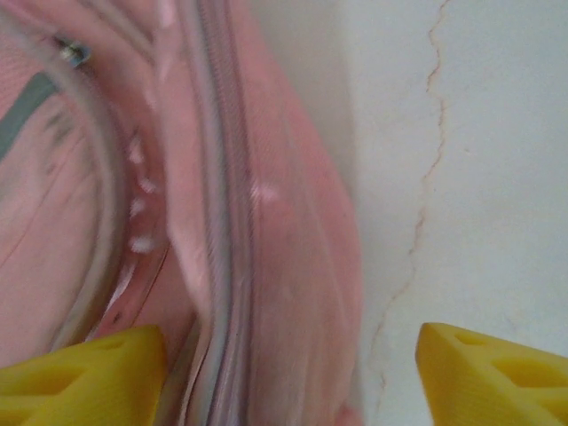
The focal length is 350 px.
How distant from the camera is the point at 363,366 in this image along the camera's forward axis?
0.448ft

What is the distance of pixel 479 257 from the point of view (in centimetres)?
13.0

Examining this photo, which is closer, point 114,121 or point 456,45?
point 114,121

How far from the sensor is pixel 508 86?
12.9 cm

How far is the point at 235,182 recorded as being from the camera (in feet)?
0.270

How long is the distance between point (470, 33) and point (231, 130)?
10.7 centimetres

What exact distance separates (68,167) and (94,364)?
0.051 metres

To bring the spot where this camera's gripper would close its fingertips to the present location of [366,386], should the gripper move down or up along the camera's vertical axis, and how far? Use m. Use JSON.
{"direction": "down", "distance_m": 0.033}

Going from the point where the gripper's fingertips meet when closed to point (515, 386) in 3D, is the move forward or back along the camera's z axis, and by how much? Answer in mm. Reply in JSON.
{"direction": "back", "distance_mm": 33}

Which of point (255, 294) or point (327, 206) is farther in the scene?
point (327, 206)

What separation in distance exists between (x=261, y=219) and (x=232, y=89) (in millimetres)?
34

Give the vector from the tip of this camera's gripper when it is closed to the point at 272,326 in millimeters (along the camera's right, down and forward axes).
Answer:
(-4, -8, -11)

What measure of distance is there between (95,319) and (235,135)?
6.0 centimetres

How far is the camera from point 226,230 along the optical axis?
8.0 cm

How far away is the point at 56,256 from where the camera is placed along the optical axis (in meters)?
0.089

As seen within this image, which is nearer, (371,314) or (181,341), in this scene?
(181,341)

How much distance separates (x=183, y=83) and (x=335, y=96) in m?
0.073

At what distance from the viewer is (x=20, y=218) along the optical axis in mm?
91

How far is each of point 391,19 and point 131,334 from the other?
0.142 metres

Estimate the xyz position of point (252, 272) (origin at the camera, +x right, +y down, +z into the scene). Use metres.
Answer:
(-0.007, 0.014, 0.081)

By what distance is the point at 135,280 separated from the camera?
0.308ft

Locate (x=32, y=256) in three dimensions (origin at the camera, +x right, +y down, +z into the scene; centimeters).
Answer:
(-6.5, 1.2, 9.0)

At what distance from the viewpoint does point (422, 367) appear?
0.091 meters

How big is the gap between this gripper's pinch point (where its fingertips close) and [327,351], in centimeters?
1.0

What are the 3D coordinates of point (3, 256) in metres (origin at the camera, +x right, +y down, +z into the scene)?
(-0.073, 0.012, 0.090)
